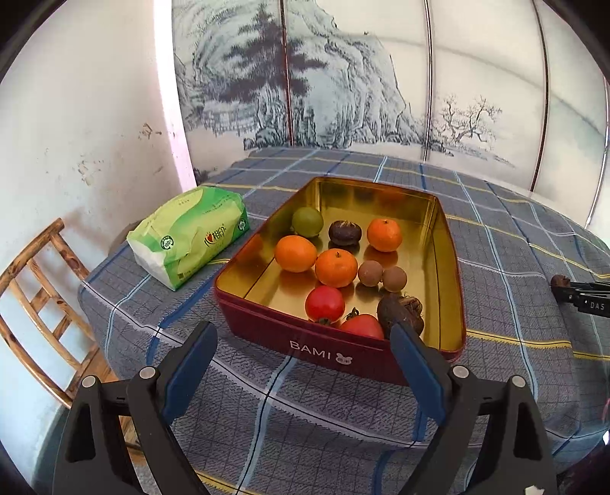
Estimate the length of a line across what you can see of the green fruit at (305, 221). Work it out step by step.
True size ≈ 3.7 cm
Edge pixels: (292, 216), (322, 228)
Apparent size = sqrt((322 - 292)^2 + (228 - 216)^2) = 32 px
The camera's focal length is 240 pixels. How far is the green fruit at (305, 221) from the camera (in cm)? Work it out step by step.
Depth = focal length * true size / apparent size = 240 * 3.7 / 32 = 27.8 cm
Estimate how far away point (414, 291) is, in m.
0.21
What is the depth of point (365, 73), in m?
0.58
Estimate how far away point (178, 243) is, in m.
0.22
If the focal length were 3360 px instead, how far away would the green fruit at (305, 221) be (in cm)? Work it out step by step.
Depth = focal length * true size / apparent size = 3360 * 3.7 / 32 = 388.5 cm
